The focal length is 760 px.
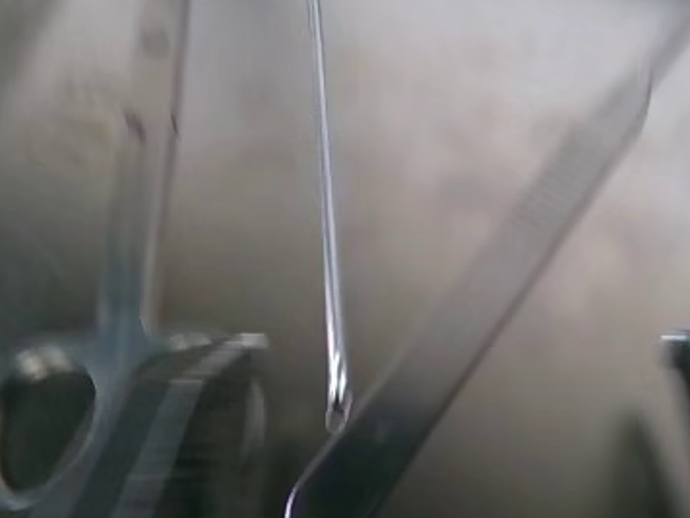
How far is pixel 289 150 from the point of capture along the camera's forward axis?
0.134m

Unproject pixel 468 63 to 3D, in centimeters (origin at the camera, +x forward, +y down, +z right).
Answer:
(14.7, -3.7, 2.4)

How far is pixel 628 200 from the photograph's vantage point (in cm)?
13.0

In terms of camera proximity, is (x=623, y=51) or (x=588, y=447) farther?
(x=623, y=51)

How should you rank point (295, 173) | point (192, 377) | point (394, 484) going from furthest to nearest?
point (295, 173) > point (394, 484) > point (192, 377)

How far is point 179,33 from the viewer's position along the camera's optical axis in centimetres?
15.1

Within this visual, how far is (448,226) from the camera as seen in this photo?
0.409 feet

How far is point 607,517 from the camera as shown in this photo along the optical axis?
100 mm

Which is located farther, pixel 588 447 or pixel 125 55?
pixel 125 55

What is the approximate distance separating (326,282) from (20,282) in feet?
0.166

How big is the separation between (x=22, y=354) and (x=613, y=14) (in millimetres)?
125

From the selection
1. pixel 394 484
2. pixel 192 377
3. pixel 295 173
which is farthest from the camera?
pixel 295 173

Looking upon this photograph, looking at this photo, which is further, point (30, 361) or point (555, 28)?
point (555, 28)

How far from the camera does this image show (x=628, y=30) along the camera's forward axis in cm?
14.9

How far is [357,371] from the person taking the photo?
113 millimetres

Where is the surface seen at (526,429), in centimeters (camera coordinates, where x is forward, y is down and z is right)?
(10.8, 2.5, 2.6)

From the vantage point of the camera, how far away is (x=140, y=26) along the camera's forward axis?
0.152 meters

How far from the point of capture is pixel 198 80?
0.144m

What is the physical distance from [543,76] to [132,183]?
7.8cm

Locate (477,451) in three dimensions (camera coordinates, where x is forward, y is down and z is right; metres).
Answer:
(0.107, 0.027, 0.019)

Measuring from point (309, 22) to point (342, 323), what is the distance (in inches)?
2.56

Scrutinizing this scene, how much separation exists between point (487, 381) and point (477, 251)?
22 mm

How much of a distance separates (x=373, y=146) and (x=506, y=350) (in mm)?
43
